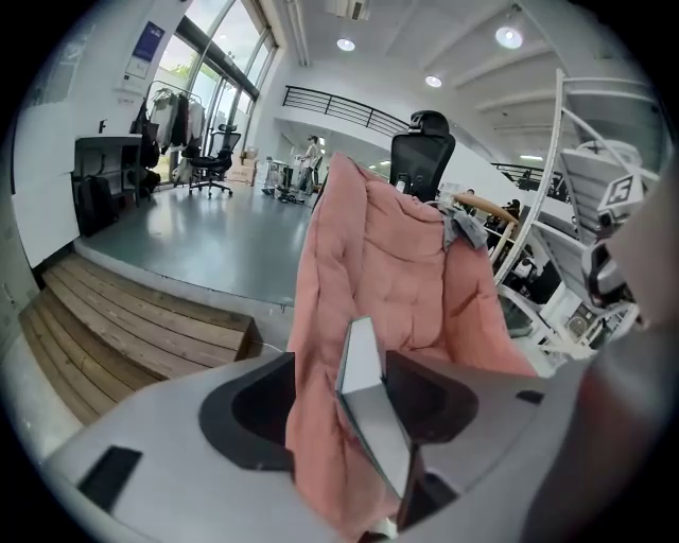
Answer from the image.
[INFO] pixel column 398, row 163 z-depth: 1.038 metres
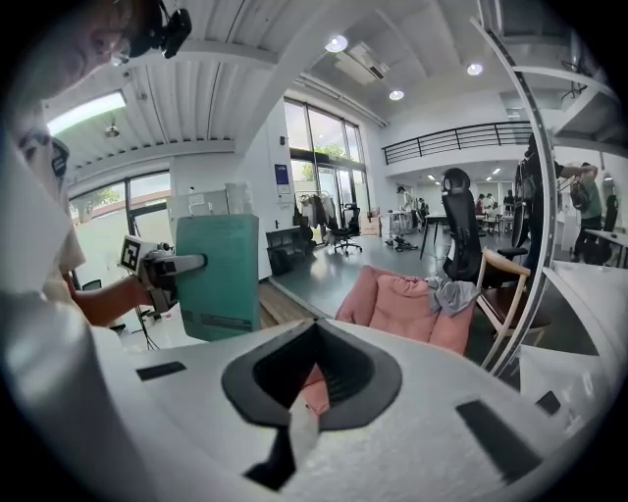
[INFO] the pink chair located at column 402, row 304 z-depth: 0.707 metres
